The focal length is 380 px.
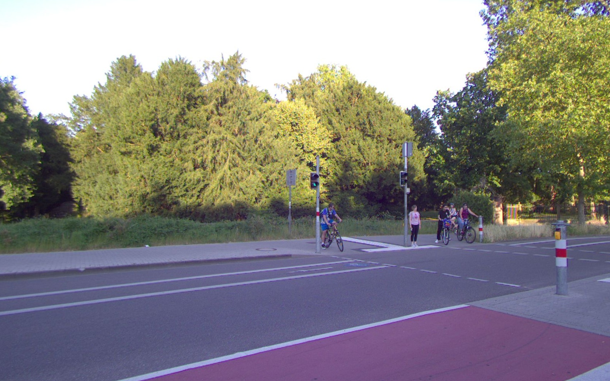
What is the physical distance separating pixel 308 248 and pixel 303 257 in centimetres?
215

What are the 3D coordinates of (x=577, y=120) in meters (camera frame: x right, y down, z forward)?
(16.05, -3.96, 22.49)

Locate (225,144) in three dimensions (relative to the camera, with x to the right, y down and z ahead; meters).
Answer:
(-7.48, -4.13, 35.55)

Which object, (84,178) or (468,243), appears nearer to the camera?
(468,243)

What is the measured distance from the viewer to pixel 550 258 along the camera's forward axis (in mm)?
6810

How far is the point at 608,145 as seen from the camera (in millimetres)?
27626

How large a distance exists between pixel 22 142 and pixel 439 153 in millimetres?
46541

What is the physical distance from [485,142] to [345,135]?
21895mm

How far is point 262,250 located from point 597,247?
12.5 meters

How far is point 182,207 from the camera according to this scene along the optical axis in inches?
1341

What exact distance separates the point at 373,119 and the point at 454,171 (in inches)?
584

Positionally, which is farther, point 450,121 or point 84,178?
point 450,121

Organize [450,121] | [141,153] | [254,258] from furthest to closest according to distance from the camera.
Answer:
[450,121] > [141,153] > [254,258]

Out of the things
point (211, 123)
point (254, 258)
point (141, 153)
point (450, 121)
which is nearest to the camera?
point (254, 258)

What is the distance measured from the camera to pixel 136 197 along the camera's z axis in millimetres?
30582

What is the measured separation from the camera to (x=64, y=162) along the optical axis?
146 ft

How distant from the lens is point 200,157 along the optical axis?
36.2 meters

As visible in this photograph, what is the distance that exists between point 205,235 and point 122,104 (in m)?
27.3

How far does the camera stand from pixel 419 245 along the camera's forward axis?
51.3 feet

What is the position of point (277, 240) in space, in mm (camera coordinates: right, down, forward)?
(-1230, 2118, 16624)

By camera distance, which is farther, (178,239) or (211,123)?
(211,123)

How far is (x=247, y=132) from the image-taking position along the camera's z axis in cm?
3450

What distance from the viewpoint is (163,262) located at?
35.1ft
